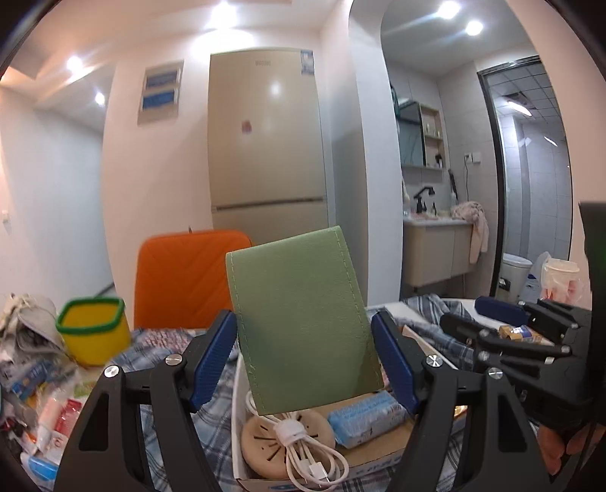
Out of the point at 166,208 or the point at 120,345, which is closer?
the point at 120,345

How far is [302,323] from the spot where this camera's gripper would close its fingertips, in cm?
1.7

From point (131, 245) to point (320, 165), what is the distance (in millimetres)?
1322

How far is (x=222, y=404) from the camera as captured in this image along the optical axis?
224 mm

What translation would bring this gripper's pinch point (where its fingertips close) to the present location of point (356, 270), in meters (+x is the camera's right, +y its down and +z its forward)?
(0.333, 0.072, 1.272)

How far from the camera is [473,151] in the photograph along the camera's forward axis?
4.822 feet

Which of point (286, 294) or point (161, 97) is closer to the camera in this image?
point (286, 294)

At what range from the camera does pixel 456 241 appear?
1.383m

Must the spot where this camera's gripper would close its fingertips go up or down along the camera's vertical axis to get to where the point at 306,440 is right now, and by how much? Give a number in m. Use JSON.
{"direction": "down", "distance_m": 0.108}

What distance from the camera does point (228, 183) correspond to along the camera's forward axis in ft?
3.020

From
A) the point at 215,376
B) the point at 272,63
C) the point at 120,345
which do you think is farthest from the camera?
the point at 272,63

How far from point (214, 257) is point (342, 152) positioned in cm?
116.6

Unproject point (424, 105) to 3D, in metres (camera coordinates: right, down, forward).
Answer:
(1.089, -1.306, 1.550)

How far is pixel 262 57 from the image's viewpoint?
821mm

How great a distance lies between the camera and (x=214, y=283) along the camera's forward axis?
0.504 meters

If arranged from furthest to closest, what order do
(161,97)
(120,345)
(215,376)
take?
(161,97) → (120,345) → (215,376)

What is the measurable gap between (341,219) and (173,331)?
1.313m

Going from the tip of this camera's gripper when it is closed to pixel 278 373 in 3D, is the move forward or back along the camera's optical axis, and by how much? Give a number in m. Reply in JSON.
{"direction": "back", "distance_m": 0.024}

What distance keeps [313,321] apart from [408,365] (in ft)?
0.179

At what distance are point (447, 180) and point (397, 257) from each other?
1165 mm

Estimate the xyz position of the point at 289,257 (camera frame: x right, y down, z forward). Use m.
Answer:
(-0.007, 0.003, 0.127)

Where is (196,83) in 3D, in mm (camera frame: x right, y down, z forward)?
(-732, -1171, 1167)

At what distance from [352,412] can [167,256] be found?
52.5cm

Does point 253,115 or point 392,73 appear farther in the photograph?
point 392,73

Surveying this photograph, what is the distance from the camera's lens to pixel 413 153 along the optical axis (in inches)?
64.07

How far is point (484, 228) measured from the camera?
135.8 centimetres

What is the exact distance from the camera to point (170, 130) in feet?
3.952
